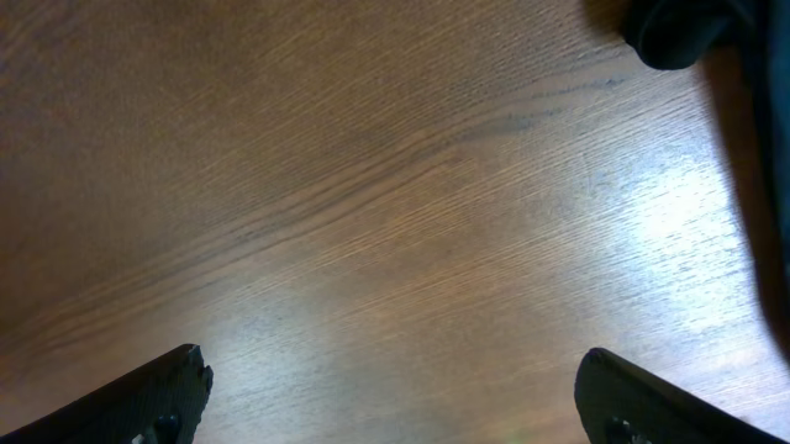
Moving straight along its axis, the tool tip reaches the level of the dark garment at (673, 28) after 132 millimetres.
For the fingers to line up with the dark garment, the hand should shift 129 millimetres to the right.
According to the wrist camera, the dark garment sits relative to the claw's center line at 76 millimetres up.
